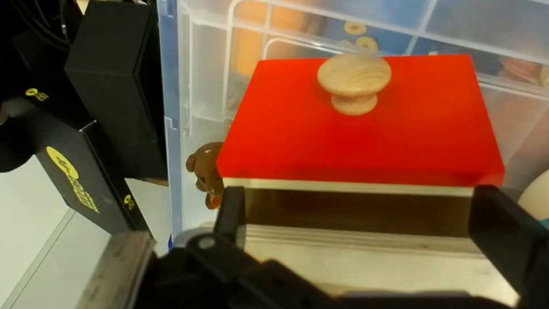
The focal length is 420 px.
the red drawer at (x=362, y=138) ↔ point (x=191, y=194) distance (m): 0.229
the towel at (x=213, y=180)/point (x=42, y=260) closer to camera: No towel in this image.
